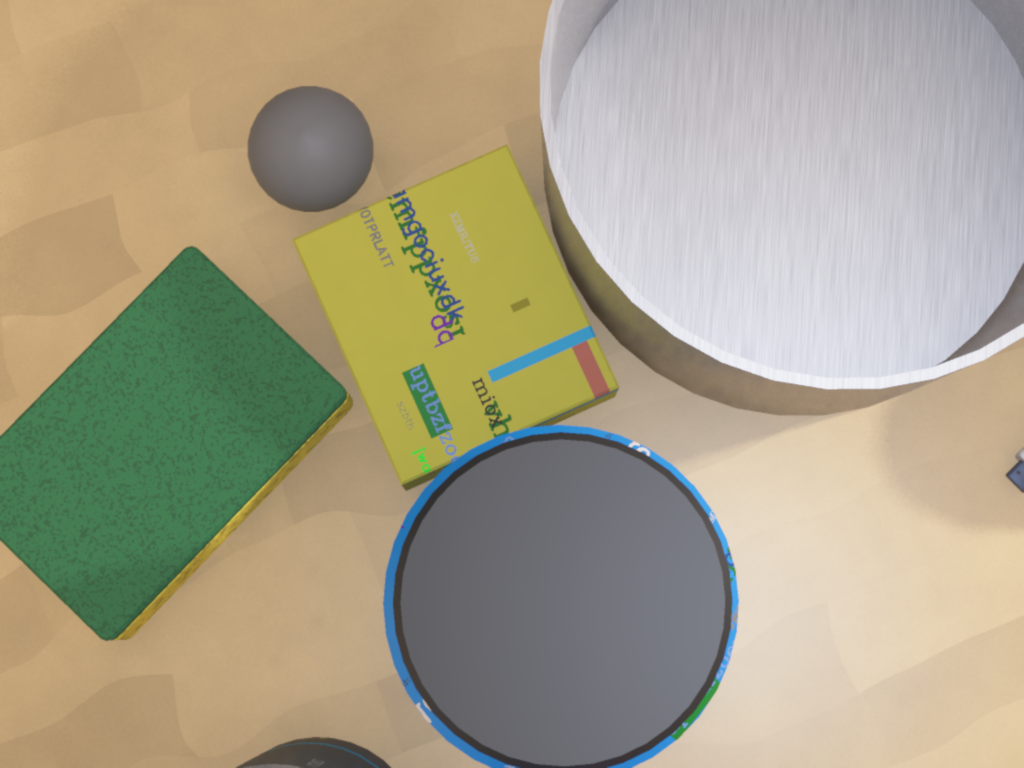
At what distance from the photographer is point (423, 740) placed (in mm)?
610

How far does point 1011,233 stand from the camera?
2.049ft

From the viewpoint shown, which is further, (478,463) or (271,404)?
(271,404)

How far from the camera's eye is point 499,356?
595 mm

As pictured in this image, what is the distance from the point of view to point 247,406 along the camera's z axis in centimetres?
59.3

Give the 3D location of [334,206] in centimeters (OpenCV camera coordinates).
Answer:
(-5.6, -5.6, 61.1)

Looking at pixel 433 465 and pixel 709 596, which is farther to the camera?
pixel 433 465

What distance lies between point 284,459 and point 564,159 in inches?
5.29

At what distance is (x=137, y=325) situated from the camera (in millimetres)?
596

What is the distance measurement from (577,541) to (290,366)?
0.523 ft

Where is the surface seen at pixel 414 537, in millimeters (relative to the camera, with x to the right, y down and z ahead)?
(-24, 37, 466)

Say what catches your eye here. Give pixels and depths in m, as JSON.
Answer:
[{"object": "ball", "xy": [310, 149], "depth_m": 0.592}, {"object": "jar", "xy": [561, 601], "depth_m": 0.464}]

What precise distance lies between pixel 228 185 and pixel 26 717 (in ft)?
0.60

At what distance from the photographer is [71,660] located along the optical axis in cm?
61.3

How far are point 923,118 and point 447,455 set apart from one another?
0.629 feet

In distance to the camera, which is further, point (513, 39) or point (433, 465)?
point (513, 39)

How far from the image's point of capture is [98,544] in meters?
0.59

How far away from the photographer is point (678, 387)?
2.044 feet
